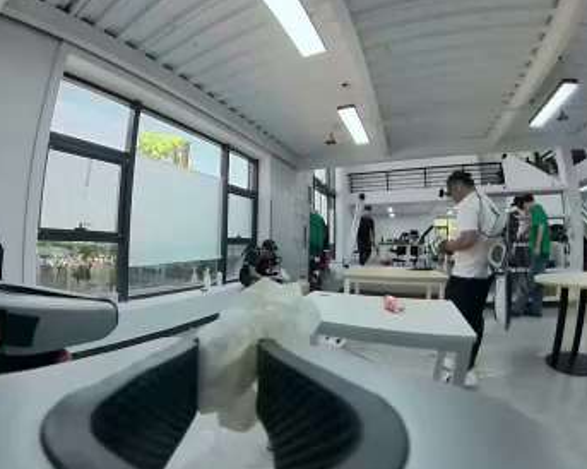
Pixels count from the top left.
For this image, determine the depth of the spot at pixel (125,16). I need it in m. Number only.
1.401
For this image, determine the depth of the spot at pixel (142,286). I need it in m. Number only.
2.560
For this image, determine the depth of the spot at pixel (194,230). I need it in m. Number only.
3.305
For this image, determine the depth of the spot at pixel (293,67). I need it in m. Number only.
2.478
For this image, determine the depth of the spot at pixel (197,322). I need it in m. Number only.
2.981
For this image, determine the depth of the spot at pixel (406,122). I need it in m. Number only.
3.736
